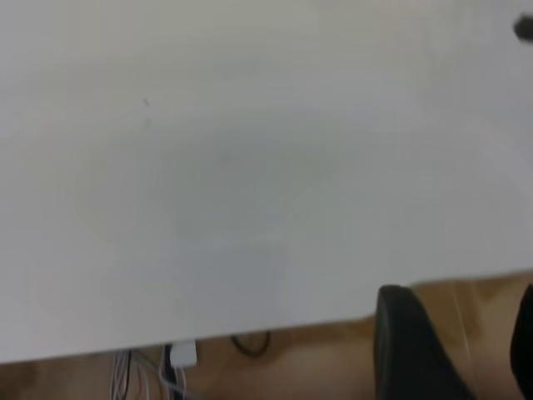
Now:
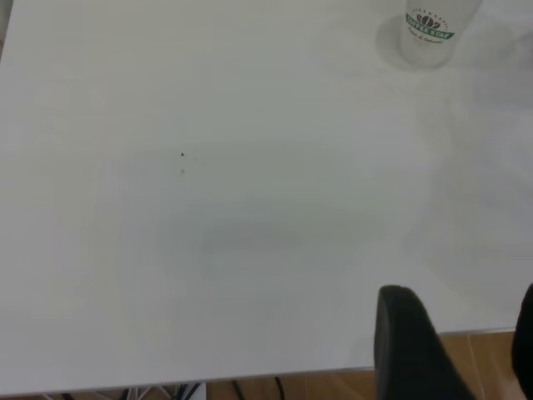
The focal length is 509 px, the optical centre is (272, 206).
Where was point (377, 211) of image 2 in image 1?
[355, 160]
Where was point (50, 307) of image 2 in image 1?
[23, 273]
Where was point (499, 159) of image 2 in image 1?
[479, 100]
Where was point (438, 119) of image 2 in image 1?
[417, 58]
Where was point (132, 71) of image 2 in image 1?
[87, 13]
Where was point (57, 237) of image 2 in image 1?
[23, 200]
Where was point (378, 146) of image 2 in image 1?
[355, 90]
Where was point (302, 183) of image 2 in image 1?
[277, 134]
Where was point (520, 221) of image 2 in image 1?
[499, 164]
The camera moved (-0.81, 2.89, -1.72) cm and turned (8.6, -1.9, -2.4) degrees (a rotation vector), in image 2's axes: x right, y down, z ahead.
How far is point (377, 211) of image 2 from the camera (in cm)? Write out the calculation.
Same point in image 1: (355, 160)
Lens distortion: small
Without the rotation = (355, 160) rotated by (-8.6, 1.9, 2.4) degrees = (373, 240)
Disparity in y = 240 − 211 = 29 px
Pixels from centre = 240 − 206 = 34 px
Depth = (focal length × move down − pixels from centre × move ahead) ÷ disparity = (509 × 2.89 − 34 × (-1.72)) ÷ 29 = (1471.01 − (-58.48)) ÷ 29 = 1529.49 ÷ 29 = 52.7 cm
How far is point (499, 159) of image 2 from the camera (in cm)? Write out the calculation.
Same point in image 1: (479, 100)
Lens distortion: small
Without the rotation = (479, 100) rotated by (-8.6, 1.9, 2.4) degrees = (498, 186)
Disparity in y = 186 − 159 = 27 px
Pixels from centre = 186 − 206 = -20 px
Depth = (focal length × move down − pixels from centre × move ahead) ÷ disparity = (509 × 2.89 − (-20) × (-1.72)) ÷ 27 = (1471.01 − 34.4) ÷ 27 = 1436.61 ÷ 27 = 53.2 cm
